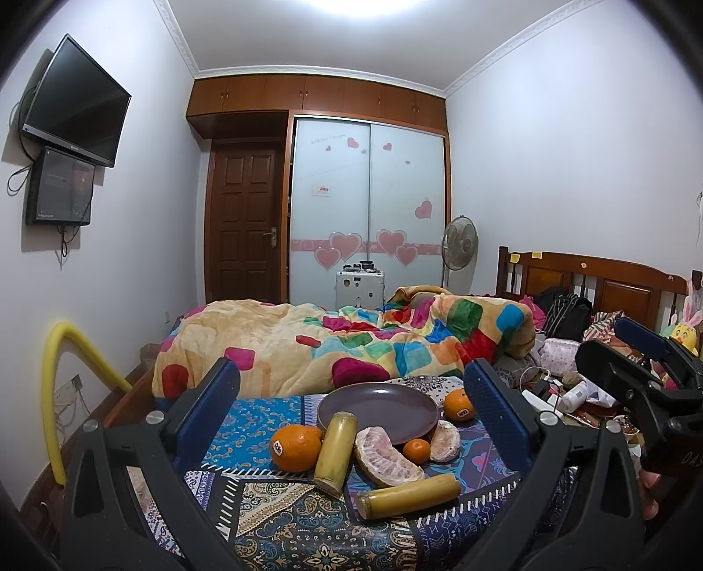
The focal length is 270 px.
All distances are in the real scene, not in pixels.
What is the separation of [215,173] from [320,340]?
8.334 feet

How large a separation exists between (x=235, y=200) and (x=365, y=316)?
2.128 metres

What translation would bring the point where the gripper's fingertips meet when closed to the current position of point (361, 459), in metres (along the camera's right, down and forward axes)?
(0.011, 0.177, 0.143)

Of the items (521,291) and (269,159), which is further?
(269,159)

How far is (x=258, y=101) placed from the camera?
1.920 meters

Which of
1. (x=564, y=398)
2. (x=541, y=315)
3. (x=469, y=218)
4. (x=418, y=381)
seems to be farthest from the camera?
(x=469, y=218)

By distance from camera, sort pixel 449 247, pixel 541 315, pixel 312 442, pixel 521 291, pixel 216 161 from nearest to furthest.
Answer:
pixel 312 442 → pixel 541 315 → pixel 521 291 → pixel 449 247 → pixel 216 161

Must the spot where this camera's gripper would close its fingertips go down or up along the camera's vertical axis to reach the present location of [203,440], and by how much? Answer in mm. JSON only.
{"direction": "down", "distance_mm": 20}

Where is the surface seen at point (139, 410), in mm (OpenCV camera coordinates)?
(-568, 339, 491)

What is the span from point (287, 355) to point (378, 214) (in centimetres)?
184.6

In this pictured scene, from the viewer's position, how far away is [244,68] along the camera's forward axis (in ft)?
5.876

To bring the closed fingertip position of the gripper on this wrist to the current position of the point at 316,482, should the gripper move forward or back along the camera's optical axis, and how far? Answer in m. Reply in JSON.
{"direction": "forward", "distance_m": 0.116}

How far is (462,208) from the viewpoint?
2.251 m

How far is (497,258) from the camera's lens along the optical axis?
181.7 cm

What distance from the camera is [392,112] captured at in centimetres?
217.8

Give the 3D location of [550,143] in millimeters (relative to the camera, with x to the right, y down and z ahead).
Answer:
(1218, -861, 1161)

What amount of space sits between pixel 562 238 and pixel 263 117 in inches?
100.73

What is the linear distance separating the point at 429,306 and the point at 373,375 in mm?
514

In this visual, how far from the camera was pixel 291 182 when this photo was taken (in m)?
2.153

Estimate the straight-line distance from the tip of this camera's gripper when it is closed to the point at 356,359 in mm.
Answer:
573

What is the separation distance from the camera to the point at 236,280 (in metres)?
2.713

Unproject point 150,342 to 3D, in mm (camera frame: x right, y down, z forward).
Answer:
(-1460, 428, 1511)

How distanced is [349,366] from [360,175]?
1972 mm

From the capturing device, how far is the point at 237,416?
0.389m

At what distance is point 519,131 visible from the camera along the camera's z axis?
1.402 meters

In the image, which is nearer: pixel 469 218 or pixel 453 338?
pixel 453 338

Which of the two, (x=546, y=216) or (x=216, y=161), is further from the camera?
(x=216, y=161)
